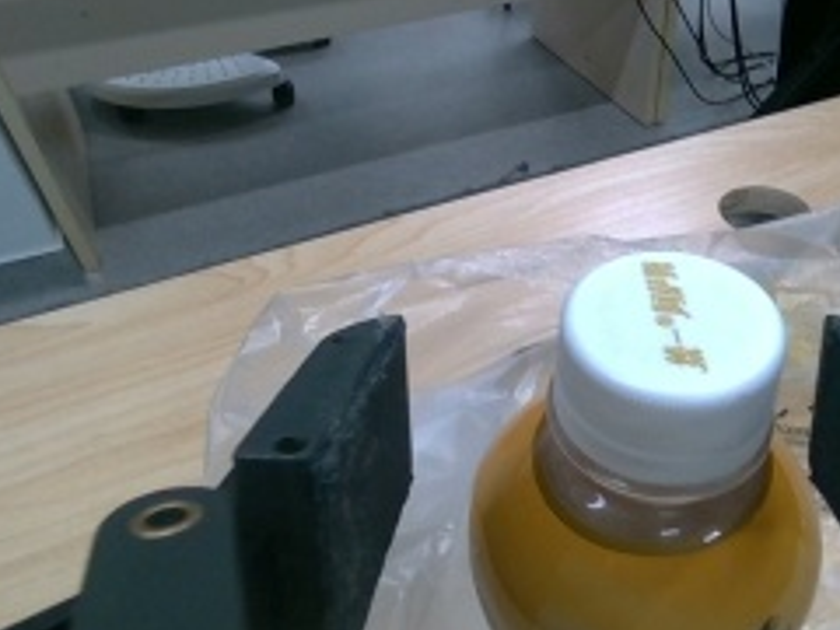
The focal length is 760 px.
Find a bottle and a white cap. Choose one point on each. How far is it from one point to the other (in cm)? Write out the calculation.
Bottle: at (642, 498), depth ≈ 10.2 cm
White cap: at (673, 323), depth ≈ 9.8 cm
Gap in the image plane ≈ 2.4 cm
Depth gap = 10.2 − 9.8 = 0.4 cm
Distance = √(gap in the image plane² + depth gap²) = √(2.4² + 0.4²) = 2.4 cm
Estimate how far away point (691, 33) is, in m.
1.60
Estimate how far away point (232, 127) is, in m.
1.69
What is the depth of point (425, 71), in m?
1.88
